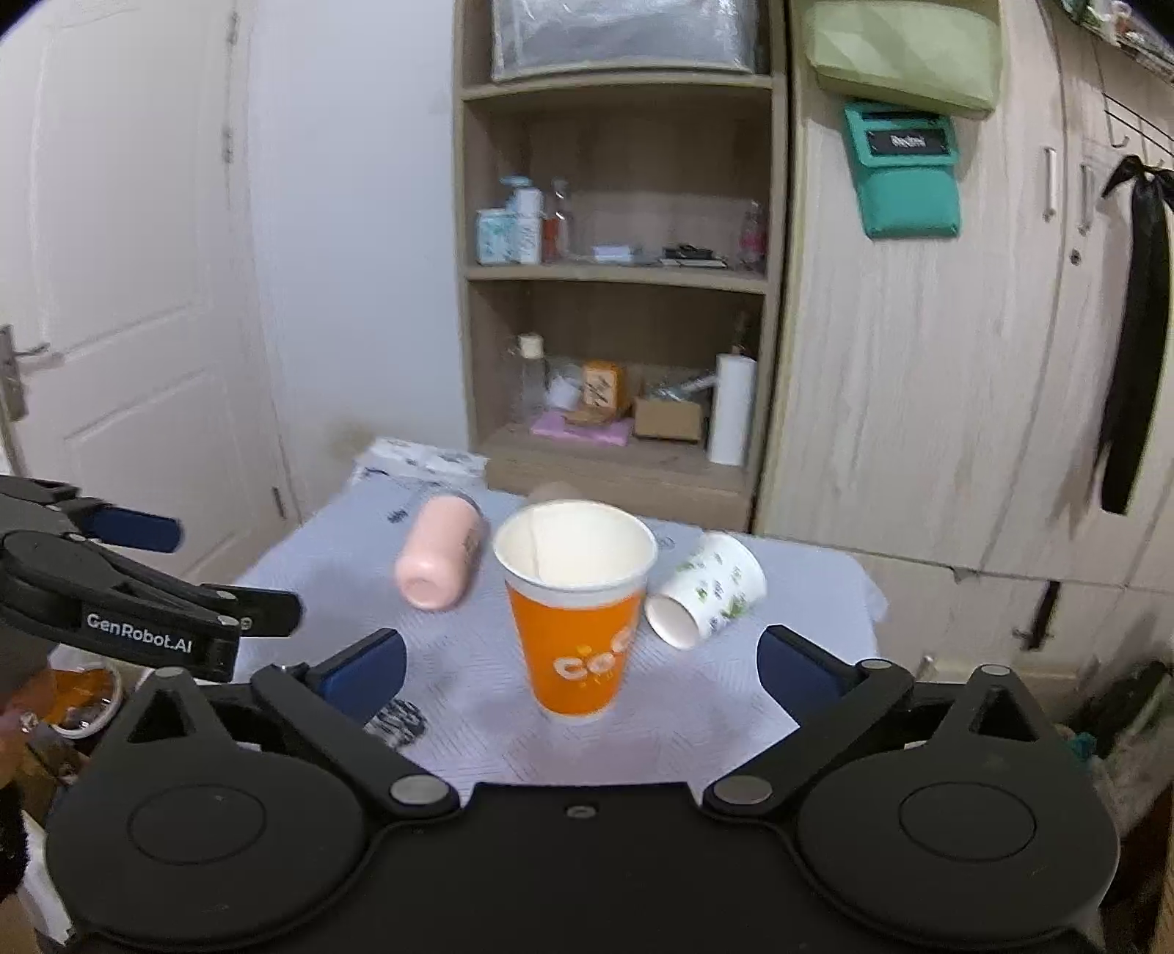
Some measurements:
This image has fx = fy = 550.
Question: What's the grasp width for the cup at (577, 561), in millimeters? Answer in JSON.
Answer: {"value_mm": 79}

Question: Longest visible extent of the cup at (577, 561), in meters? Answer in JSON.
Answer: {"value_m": 0.133}

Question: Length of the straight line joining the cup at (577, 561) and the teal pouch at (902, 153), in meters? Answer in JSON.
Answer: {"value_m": 0.591}

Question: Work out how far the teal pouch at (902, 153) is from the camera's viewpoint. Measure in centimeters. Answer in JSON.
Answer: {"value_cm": 44.8}

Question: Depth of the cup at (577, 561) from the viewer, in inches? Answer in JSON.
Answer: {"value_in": 13.5}

